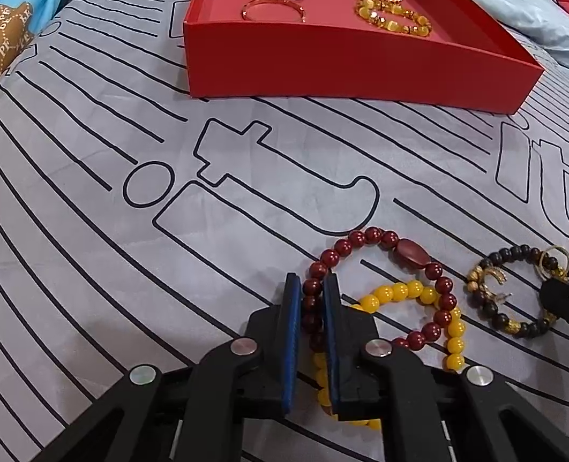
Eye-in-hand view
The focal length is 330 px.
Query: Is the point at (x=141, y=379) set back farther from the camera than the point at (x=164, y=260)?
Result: Nope.
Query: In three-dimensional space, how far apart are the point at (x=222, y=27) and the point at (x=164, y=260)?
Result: About 4.4 inches.
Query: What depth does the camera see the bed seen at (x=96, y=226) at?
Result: About 5.2 inches.
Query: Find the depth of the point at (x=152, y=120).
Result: About 6.5 inches.
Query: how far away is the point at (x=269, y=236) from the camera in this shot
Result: About 5.5 inches.
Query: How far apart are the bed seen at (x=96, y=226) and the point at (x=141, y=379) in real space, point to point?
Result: About 3.5 inches.
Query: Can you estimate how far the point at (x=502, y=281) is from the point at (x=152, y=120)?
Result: About 8.0 inches.
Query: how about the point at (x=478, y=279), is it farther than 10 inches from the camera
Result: Nope.
